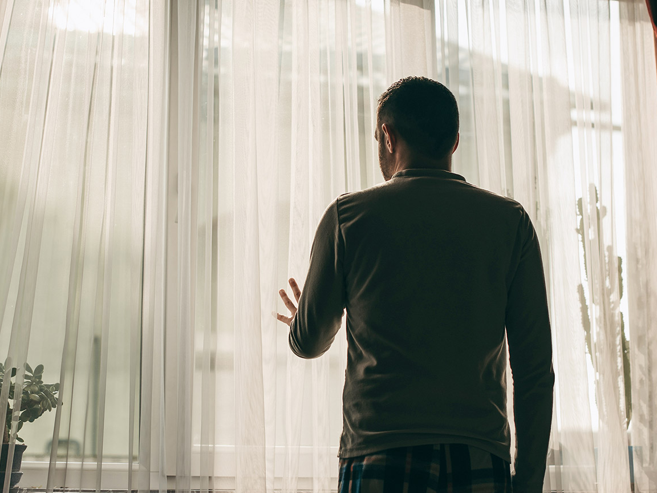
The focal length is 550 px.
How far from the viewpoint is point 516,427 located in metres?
0.99

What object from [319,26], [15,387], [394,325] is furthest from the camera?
[319,26]

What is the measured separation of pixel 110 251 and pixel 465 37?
4.72 ft

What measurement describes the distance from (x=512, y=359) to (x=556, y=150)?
124 centimetres

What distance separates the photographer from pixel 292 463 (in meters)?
1.70

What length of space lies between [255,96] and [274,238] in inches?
19.0

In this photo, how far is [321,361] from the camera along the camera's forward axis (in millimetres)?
1753

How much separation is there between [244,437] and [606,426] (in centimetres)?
119

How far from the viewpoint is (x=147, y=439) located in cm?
168

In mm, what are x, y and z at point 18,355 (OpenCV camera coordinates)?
(-913, 322, 1630)

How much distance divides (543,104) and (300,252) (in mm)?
1058

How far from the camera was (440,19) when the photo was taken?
2.01m

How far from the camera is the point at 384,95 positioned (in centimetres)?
105

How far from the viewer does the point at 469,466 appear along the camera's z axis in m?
0.87

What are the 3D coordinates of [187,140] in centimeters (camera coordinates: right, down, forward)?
(-46, -34, 180)

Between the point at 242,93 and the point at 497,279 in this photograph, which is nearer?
the point at 497,279

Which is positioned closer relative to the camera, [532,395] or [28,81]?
[532,395]

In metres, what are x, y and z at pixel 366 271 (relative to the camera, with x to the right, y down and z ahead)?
(0.06, 0.04, 0.94)

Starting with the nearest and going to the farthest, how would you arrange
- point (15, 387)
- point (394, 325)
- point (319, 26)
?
point (394, 325) < point (15, 387) < point (319, 26)

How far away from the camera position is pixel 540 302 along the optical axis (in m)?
1.00

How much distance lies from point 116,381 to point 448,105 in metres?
1.28

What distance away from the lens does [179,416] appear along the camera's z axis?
5.54ft
